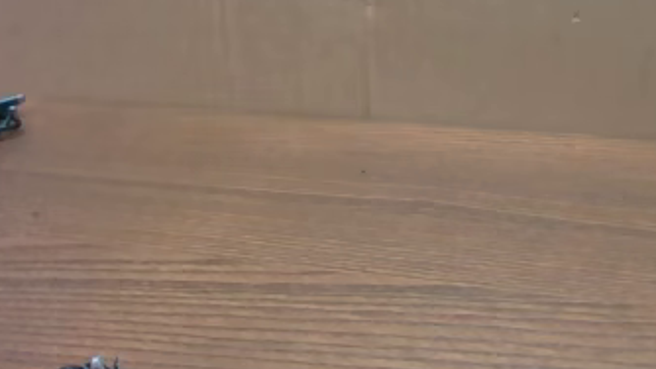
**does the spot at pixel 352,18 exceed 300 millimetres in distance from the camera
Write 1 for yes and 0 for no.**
1

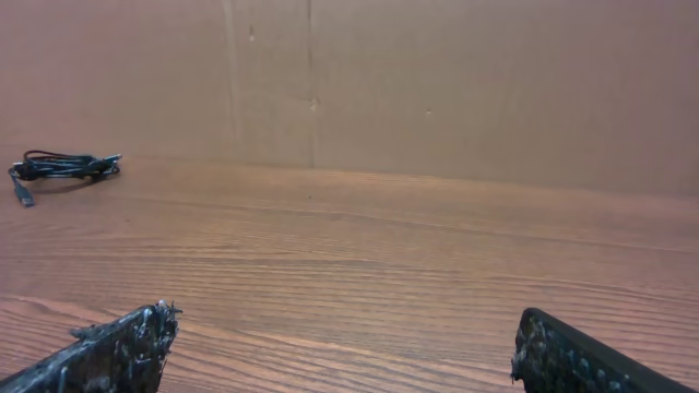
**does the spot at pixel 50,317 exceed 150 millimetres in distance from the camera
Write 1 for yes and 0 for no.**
1

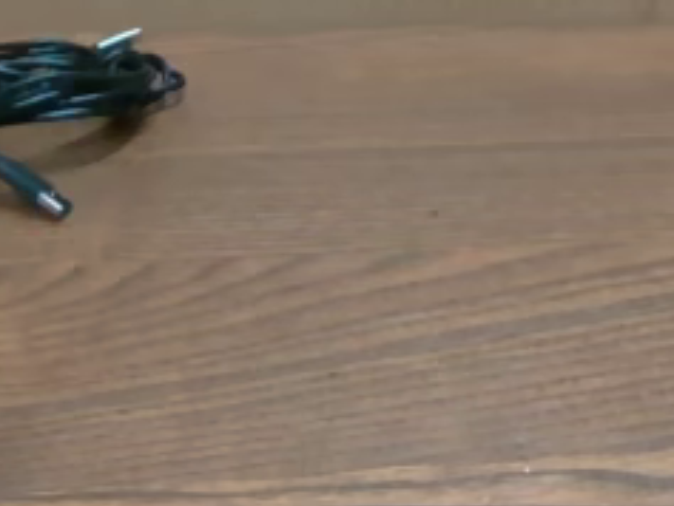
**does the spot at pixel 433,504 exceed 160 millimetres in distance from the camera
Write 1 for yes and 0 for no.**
1

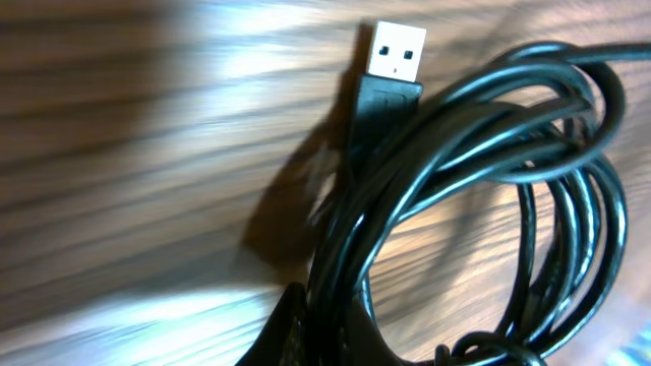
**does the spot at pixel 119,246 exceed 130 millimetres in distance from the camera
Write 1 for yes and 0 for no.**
0

